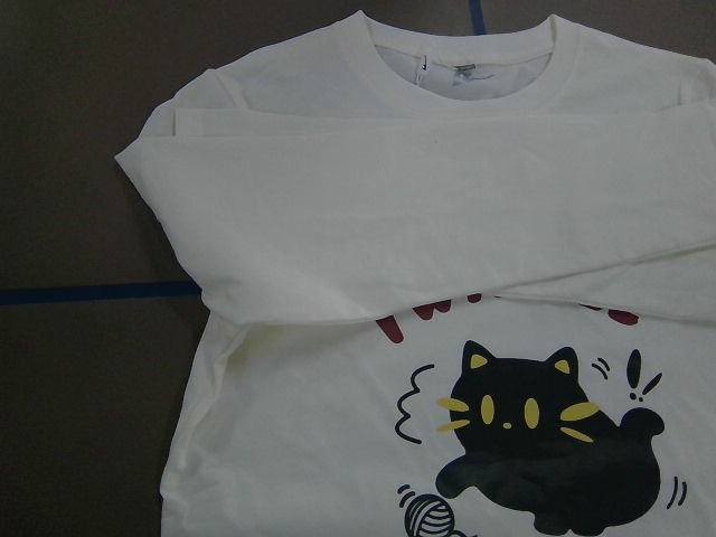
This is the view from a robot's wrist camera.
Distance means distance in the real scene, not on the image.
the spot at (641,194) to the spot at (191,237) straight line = 338 mm
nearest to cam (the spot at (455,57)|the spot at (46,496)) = The spot at (46,496)
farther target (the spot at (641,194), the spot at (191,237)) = The spot at (641,194)
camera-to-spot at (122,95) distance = 382 mm
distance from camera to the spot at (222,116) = 385 mm
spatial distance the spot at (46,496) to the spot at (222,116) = 274 mm
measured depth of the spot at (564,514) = 337 mm
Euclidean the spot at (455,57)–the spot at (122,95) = 259 mm
